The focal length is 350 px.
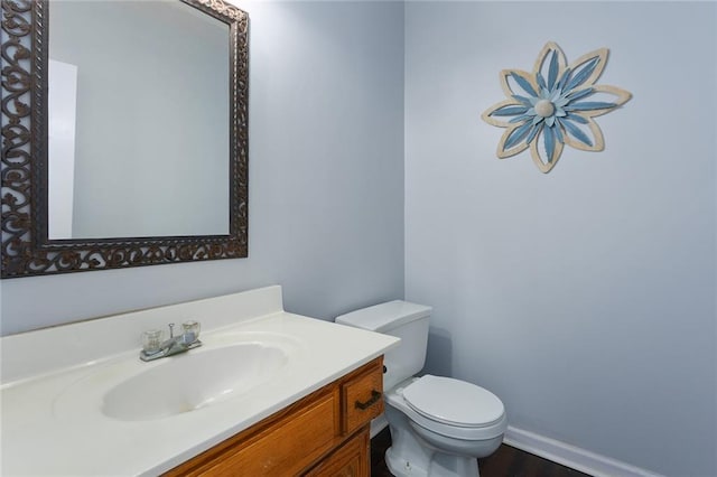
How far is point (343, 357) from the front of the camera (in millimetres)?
931

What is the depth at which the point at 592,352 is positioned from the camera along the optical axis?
1619 mm

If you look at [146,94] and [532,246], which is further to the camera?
[532,246]

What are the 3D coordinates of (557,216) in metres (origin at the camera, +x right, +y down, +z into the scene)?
(0.97, -0.11, 1.69)

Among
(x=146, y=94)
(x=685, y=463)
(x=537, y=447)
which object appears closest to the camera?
(x=146, y=94)

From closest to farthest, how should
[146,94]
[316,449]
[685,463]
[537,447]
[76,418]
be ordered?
[76,418]
[316,449]
[146,94]
[685,463]
[537,447]

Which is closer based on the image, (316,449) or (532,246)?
(316,449)

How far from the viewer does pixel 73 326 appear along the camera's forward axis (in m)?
0.87

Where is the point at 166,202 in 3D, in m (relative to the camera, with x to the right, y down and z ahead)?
(-0.60, -0.11, 1.09)

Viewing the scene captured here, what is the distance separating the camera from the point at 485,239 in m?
1.90

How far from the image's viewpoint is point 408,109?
2154 millimetres

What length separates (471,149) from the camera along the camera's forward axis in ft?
6.33

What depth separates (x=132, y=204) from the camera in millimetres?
1008

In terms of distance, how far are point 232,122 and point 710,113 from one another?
1.85 m

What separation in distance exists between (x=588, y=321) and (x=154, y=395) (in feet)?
5.79

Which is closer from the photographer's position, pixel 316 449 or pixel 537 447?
pixel 316 449

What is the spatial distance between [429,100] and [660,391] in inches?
71.4

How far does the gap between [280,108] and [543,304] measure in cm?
155

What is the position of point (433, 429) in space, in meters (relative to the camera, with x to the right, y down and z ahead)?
(0.29, 0.76, 1.37)

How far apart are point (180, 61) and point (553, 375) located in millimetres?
2077

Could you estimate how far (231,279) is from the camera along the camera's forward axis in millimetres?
1246

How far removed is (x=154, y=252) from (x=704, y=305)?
2.05m

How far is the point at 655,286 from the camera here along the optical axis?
1479mm
